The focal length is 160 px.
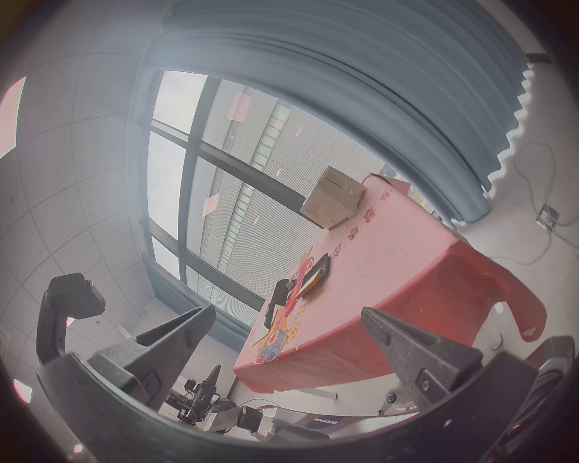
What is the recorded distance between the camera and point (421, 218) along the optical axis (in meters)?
0.19

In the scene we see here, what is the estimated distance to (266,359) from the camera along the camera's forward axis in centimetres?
41.6

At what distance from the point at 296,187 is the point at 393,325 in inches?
40.62

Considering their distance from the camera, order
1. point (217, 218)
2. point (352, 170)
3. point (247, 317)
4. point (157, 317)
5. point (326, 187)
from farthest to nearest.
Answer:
point (157, 317)
point (247, 317)
point (217, 218)
point (352, 170)
point (326, 187)

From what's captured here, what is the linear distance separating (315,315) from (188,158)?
150.2 centimetres

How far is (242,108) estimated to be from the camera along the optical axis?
33.60 inches

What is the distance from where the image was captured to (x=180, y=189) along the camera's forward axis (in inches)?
53.09

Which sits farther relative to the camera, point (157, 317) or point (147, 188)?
point (157, 317)

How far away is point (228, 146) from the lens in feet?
3.32

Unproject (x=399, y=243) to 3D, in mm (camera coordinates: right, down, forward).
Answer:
(169, 18, 212)

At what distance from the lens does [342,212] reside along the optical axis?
494 millimetres

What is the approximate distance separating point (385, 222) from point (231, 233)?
4.533 ft

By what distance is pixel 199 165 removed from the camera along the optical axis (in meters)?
1.17

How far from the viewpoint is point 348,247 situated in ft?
1.28

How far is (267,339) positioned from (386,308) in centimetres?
53.9

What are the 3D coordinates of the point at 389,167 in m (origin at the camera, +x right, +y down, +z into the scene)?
(0.595, -0.381, 0.805)

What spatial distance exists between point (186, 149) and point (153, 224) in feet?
4.86

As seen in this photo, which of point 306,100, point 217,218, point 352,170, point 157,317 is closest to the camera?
point 306,100

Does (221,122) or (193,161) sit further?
(193,161)

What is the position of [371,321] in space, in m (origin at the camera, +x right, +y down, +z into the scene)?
(0.050, 0.055, 0.081)

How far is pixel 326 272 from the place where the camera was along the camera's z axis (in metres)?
0.43

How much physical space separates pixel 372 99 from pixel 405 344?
0.80 meters
